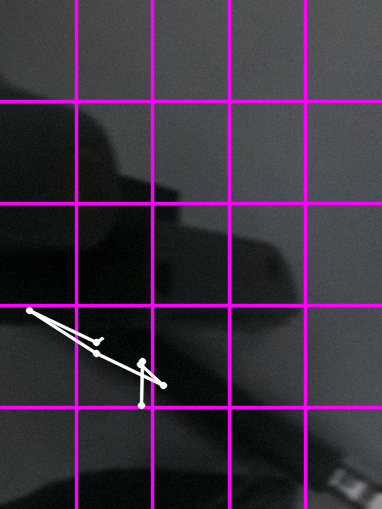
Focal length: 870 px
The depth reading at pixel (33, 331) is 12 cm.
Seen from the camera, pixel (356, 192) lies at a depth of 11 cm.
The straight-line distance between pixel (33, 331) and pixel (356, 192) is 5 cm.
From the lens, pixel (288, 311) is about 10 cm away.
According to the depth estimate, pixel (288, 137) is 11 cm from the camera.
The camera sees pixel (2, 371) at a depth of 12 cm.
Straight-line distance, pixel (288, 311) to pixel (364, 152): 2 cm.
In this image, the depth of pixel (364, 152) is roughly 11 cm.
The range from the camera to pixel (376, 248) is 11 cm.
